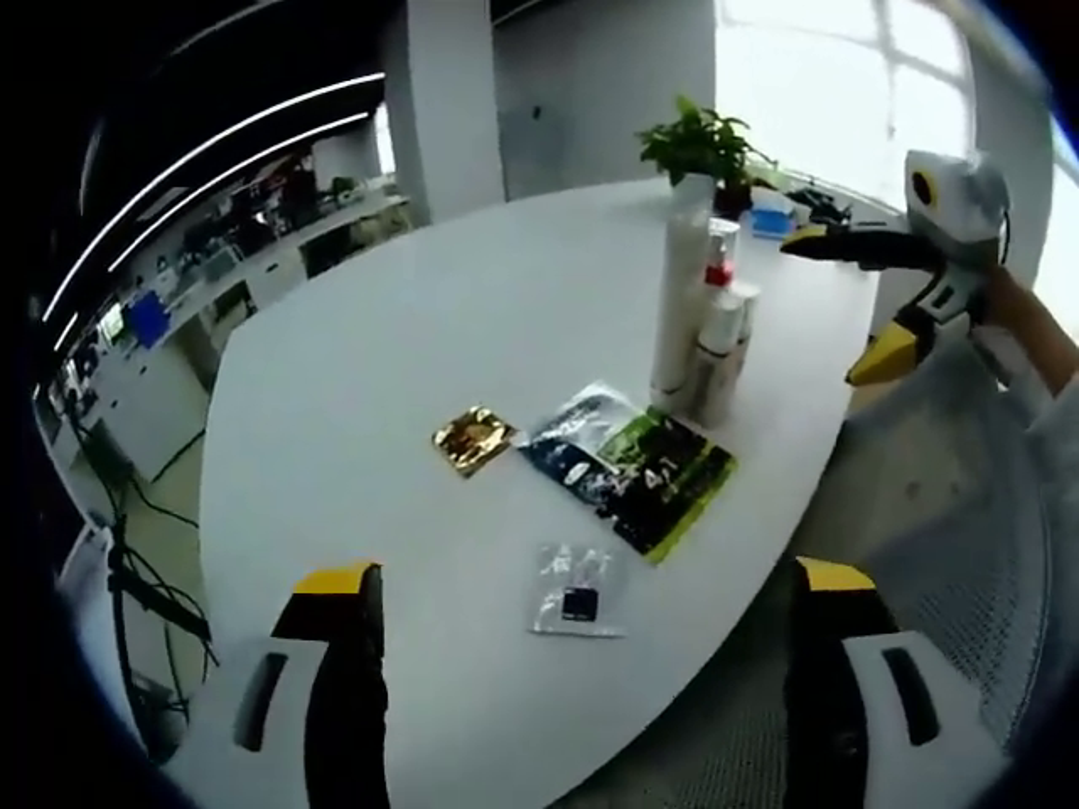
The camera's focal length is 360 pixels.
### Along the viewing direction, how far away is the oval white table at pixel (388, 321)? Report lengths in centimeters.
Maybe 50 cm.

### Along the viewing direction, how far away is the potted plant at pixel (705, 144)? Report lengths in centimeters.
Maybe 77 cm.

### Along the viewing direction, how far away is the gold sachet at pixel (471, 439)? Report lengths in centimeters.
Maybe 31 cm.

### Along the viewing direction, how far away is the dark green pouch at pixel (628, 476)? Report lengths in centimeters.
Maybe 27 cm.

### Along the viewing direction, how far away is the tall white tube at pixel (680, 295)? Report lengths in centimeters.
Maybe 23 cm.

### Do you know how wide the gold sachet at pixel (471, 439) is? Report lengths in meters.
Close to 0.06 m.

